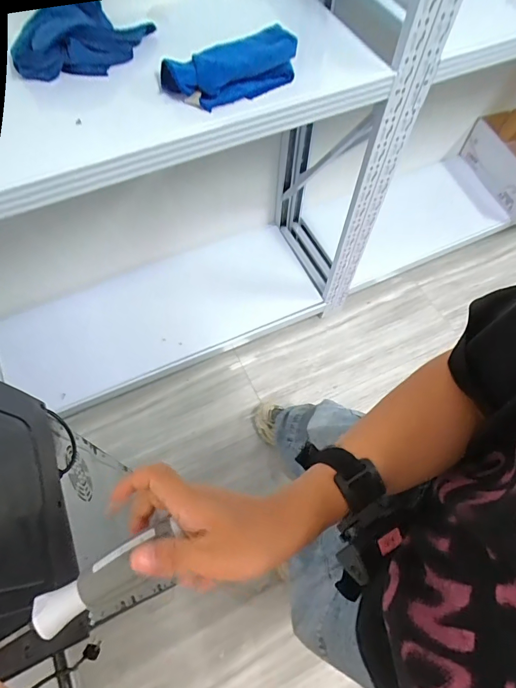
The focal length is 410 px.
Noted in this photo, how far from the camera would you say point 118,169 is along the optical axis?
28.74 inches

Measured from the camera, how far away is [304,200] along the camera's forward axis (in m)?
1.465

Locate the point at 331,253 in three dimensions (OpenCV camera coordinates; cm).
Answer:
(32.3, -40.2, 178.9)

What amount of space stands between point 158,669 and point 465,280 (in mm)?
1676

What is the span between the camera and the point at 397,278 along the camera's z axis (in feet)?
5.258

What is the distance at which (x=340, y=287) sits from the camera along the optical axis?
4.648 feet

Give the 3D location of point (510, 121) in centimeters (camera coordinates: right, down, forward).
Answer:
(108.6, -95.5, 174.2)

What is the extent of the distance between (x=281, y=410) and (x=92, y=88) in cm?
95.5

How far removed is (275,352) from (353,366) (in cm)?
28.5

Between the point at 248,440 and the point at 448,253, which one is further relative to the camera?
the point at 448,253

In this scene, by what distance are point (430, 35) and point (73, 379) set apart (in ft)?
4.650

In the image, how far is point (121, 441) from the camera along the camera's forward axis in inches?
51.23

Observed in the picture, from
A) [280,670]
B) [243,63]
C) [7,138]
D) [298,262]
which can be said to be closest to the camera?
[243,63]

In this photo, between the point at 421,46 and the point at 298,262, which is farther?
the point at 298,262

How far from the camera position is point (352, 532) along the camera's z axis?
12.76 inches

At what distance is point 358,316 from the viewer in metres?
1.567

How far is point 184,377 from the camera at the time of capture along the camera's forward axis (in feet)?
4.724

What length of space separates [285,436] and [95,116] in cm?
88.5

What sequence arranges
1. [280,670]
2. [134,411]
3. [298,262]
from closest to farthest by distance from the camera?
[280,670] < [134,411] < [298,262]

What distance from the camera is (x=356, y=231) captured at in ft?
3.812

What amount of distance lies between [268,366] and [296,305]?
247 mm

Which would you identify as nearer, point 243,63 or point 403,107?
point 243,63

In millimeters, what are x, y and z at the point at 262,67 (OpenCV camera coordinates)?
(8, -469, 687)
